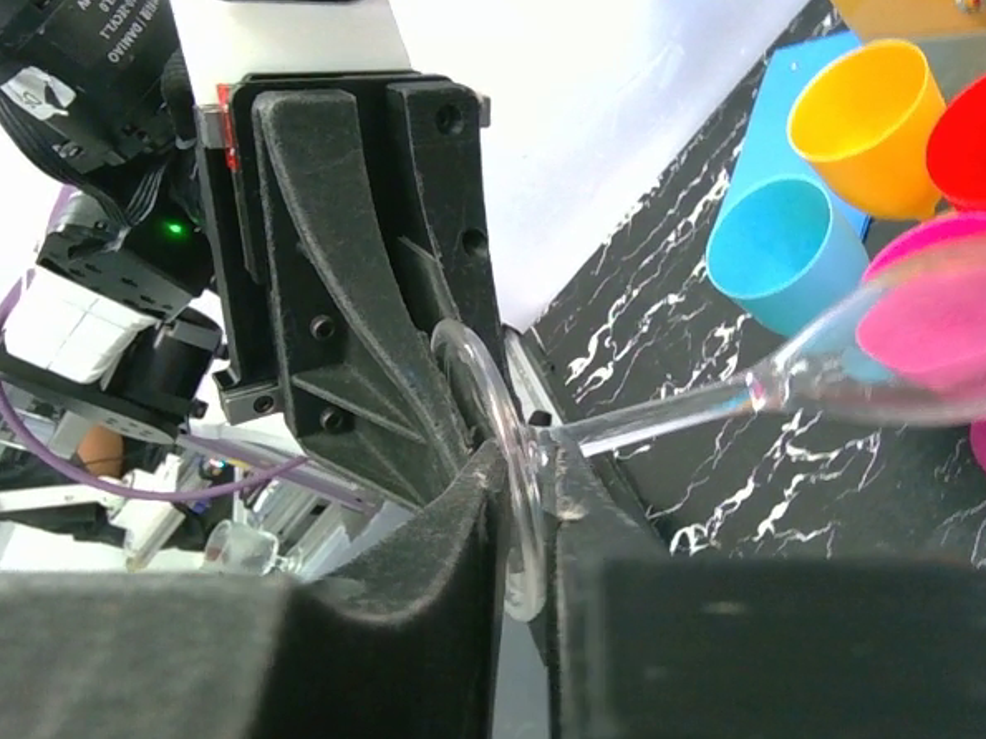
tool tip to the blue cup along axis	271 millimetres
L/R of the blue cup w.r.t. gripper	right
